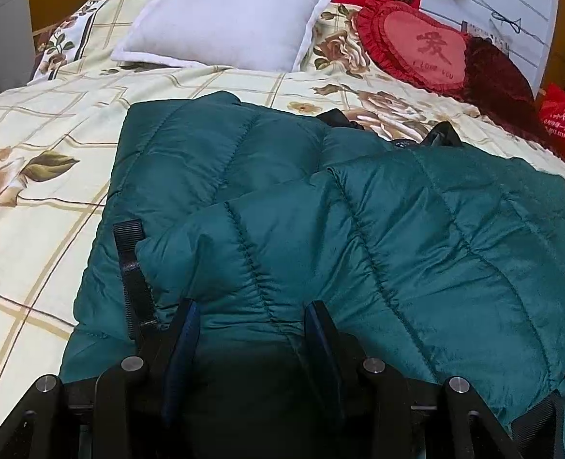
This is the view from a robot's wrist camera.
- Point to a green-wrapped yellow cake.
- No green-wrapped yellow cake visible
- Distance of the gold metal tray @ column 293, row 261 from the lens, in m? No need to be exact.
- No gold metal tray in view
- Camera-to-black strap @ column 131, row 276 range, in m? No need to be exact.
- 0.10 metres
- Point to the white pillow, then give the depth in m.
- column 226, row 27, 0.49 metres
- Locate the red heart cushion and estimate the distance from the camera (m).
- column 424, row 49, 0.71 metres
